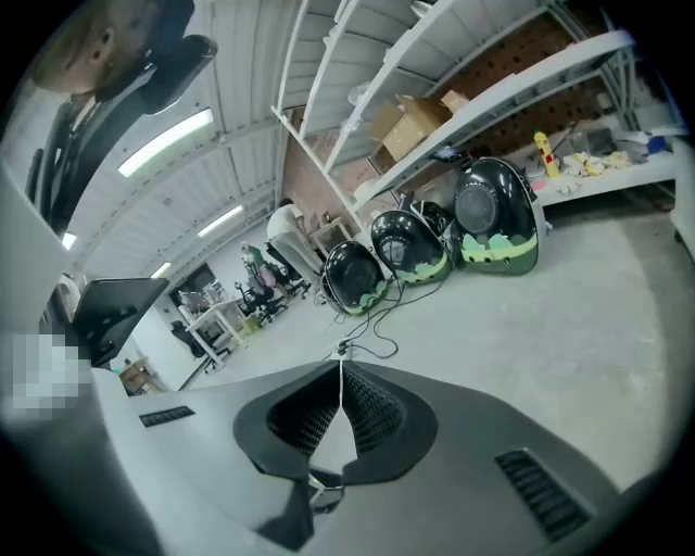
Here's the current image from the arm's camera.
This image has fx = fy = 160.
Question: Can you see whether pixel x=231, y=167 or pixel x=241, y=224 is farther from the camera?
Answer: pixel x=241, y=224

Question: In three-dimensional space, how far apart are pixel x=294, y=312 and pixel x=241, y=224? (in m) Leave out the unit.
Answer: 4.28

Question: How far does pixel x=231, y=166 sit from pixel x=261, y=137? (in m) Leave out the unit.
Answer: 0.82

